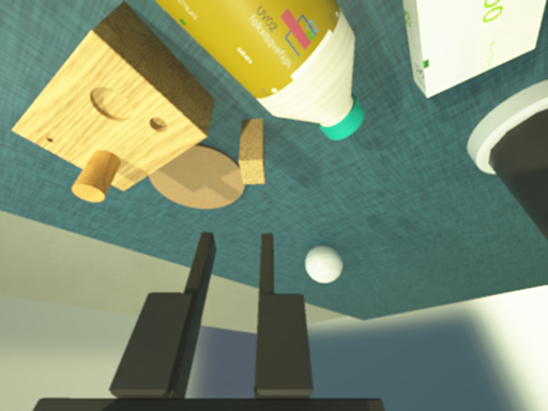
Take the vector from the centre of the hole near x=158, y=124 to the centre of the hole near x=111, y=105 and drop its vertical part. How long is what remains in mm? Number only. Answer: 26
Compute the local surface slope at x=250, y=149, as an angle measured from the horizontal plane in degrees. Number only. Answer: 90
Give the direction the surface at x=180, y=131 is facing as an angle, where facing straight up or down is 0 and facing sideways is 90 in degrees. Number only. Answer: 0
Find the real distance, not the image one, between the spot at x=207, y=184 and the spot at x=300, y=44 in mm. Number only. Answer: 183
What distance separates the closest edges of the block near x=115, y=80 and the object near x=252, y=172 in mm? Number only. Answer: 26
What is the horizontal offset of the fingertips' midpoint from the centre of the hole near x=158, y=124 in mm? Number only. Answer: 55
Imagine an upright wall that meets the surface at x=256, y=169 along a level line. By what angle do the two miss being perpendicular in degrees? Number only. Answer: 0
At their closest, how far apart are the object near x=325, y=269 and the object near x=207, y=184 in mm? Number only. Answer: 155
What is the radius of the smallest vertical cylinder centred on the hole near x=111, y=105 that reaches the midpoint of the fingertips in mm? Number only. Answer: 81
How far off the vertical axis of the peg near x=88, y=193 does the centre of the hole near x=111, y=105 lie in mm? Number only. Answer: 48
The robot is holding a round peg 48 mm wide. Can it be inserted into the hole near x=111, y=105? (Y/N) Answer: N
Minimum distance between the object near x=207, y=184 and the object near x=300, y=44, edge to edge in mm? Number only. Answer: 82
